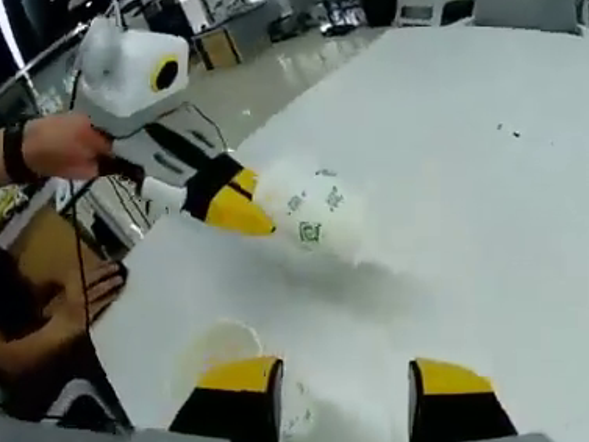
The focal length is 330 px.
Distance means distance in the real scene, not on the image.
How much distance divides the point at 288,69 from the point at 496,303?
3694 mm

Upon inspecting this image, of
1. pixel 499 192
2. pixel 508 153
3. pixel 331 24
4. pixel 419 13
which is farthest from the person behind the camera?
pixel 331 24

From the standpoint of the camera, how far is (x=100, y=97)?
0.633 feet

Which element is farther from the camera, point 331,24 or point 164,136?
point 331,24

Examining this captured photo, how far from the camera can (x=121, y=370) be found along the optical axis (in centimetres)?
36.7

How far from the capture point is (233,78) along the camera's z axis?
13.349ft

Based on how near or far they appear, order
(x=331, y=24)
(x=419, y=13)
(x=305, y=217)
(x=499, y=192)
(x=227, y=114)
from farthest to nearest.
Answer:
(x=331, y=24), (x=227, y=114), (x=419, y=13), (x=499, y=192), (x=305, y=217)

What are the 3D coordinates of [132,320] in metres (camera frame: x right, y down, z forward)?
(-0.243, 0.148, 0.429)

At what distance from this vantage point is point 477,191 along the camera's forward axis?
0.352 metres

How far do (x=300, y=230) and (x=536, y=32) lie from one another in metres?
0.955

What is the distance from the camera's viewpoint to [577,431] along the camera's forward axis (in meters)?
0.141

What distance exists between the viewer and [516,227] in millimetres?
295

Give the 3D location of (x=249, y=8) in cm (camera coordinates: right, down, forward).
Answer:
(-79.8, -317.6, 419.3)

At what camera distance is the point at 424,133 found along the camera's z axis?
474 mm

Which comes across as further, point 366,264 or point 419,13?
point 419,13

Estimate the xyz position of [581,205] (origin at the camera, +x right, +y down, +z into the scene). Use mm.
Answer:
(324, -13, 268)

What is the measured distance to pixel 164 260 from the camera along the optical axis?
19.64 inches

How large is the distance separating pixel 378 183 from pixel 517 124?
24.9 cm

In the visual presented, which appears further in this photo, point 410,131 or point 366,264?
point 410,131

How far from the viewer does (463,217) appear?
1.101ft

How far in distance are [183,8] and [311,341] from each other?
6.400 metres

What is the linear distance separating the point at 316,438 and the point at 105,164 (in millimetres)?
296

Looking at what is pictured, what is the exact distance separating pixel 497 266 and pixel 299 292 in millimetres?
212
